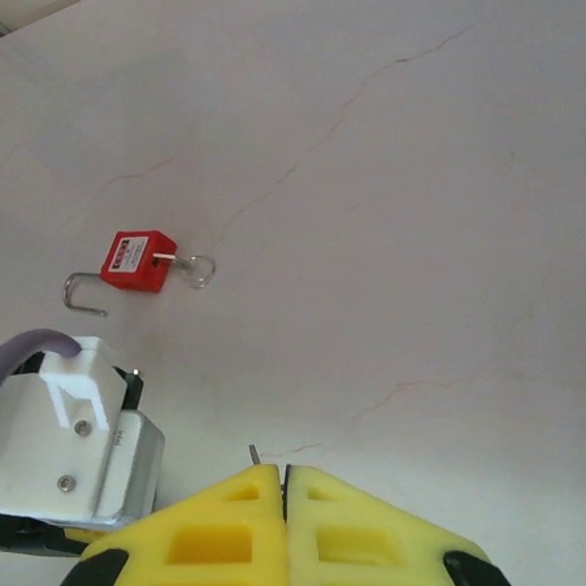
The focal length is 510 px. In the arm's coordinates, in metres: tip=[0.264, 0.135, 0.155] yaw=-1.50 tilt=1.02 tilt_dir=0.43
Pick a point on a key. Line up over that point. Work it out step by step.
Key: at (254, 454)
Spot straight below the gripper: (457, 532)
Offset right in the picture ≈ -0.096 m
Offset up in the picture ≈ 0.038 m
Picture right, in the arm's axes = (cos(yaw), sin(yaw)) = (cos(-1.50), sin(-1.50)) = (0.071, -0.997)
Picture up, in the arm's axes = (-sin(yaw), cos(yaw)) = (0.997, 0.071)
Move = offset right × picture right + offset up × picture up = -0.096 × (0.071, -0.997) + 0.038 × (0.997, 0.071) = (0.031, 0.098) m
New position = tip + move = (0.264, 0.135) + (0.031, 0.098) = (0.295, 0.233) m
Distance to move = √(0.031² + 0.098²) = 0.103 m
Already lined up (within 0.02 m)? 0.103 ≥ 0.02, so no
